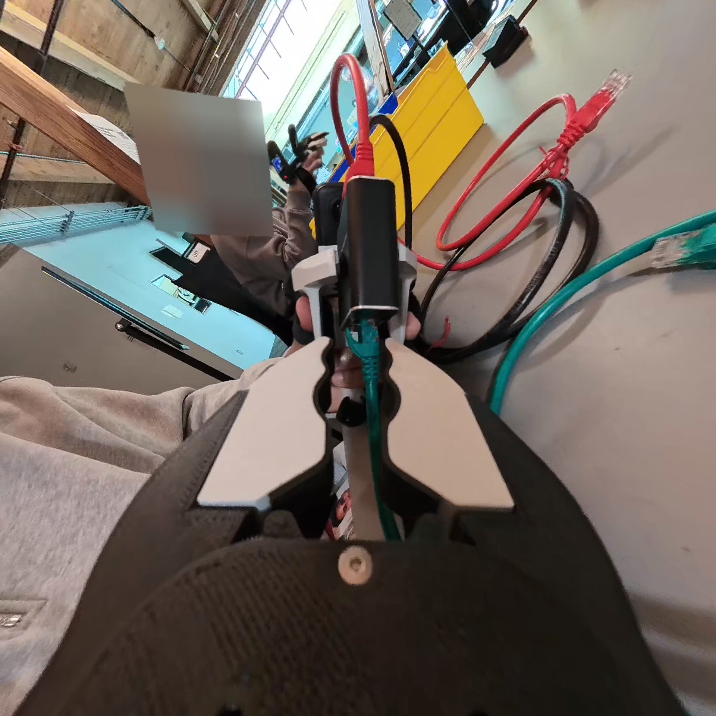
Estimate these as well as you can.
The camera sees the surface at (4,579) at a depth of seven inches.
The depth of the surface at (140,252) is one hundred eighty-five inches.
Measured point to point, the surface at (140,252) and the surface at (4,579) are two hundred twenty-eight inches apart.
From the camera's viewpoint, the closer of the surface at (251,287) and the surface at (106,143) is the surface at (251,287).
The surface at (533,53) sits sixteen inches from the camera.
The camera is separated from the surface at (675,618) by three inches.
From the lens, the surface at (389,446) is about three inches away.
